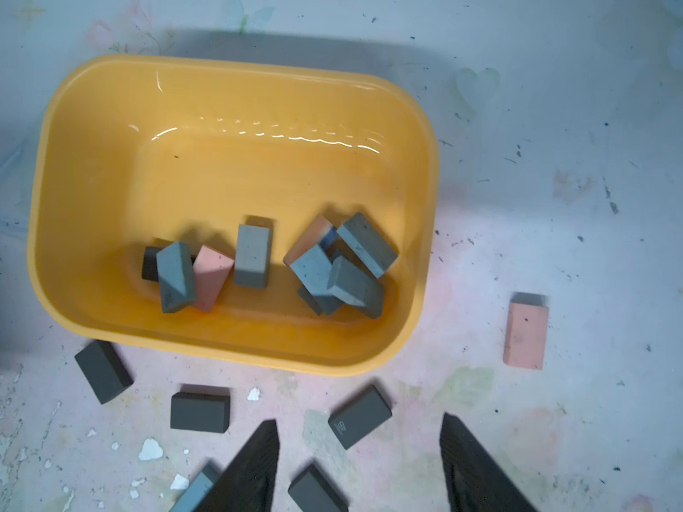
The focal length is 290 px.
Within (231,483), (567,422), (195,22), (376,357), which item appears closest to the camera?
(231,483)

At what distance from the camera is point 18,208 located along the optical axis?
267 mm

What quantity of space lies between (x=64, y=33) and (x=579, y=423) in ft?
1.734

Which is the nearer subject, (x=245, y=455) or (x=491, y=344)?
(x=245, y=455)

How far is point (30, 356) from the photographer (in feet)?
0.849

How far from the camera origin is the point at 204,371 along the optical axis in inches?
9.50

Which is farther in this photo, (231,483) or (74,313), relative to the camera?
(74,313)

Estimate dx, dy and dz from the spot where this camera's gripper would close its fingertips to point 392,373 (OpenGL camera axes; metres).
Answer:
(0.037, -0.034, -0.132)

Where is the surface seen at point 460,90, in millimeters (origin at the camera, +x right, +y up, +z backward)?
(96, 123, -230)

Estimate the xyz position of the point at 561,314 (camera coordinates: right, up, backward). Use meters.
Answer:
(0.170, -0.042, -0.215)

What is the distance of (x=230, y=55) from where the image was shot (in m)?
0.252

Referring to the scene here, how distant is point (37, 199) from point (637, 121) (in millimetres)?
422

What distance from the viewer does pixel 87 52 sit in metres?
0.267

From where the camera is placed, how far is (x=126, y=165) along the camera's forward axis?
0.783 ft

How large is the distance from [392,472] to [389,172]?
222 millimetres

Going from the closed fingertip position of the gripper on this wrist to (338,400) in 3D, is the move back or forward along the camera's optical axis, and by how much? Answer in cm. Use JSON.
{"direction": "forward", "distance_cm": 13.5}

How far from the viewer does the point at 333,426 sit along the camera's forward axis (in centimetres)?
21.9

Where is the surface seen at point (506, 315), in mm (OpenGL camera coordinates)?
(129, -43, -219)

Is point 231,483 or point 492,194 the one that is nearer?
point 231,483

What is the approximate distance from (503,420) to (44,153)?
358 mm

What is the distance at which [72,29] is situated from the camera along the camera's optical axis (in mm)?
270

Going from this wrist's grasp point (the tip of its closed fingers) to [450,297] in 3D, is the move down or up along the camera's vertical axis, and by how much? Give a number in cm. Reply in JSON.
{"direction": "up", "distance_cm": 2.2}

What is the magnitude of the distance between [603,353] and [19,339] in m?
0.485

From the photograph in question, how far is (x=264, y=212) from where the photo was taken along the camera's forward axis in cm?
23.7

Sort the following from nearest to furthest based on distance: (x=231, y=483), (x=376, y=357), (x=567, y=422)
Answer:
(x=231, y=483) < (x=376, y=357) < (x=567, y=422)

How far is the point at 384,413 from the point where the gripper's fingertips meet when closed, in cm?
13.9

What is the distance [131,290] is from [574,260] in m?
0.348
